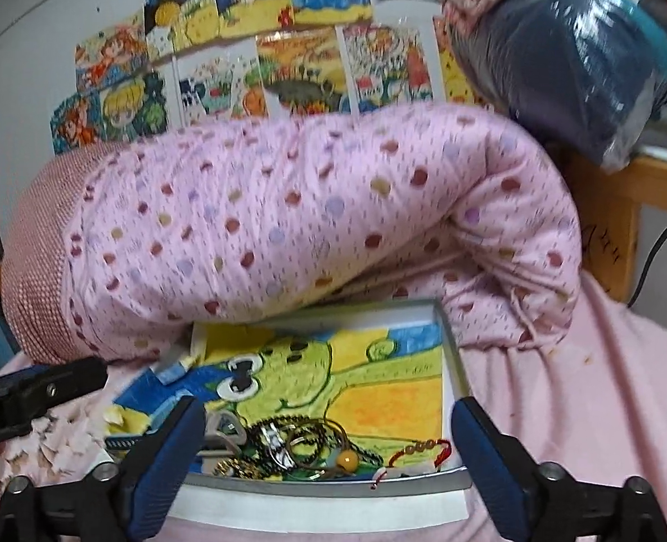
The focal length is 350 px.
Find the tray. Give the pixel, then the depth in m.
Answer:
(452, 360), 0.324 m

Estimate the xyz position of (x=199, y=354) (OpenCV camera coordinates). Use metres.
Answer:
(-0.179, 0.109, 0.428)

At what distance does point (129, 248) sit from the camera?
0.397 m

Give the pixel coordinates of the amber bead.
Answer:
(348, 459)

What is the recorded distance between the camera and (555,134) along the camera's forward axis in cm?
35.2

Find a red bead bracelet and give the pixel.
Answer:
(420, 448)

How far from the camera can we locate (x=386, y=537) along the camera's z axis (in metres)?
0.186

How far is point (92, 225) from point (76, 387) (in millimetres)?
396

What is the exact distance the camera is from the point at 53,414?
351 mm

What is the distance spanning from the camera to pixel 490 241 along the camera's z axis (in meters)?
0.342

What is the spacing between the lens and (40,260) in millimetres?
405

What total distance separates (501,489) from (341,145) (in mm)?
365

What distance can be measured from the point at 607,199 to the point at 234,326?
54.1 centimetres

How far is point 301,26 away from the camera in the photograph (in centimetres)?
90.2

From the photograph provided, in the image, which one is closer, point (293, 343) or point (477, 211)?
point (477, 211)

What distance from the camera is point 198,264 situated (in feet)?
1.212

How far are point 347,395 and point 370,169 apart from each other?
0.743 ft

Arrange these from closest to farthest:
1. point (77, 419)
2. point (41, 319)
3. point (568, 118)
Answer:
point (568, 118), point (77, 419), point (41, 319)

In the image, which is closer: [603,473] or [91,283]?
[603,473]

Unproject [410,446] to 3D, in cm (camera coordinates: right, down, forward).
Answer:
(6.5, 14.3, 25.4)

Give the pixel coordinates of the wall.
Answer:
(278, 28)
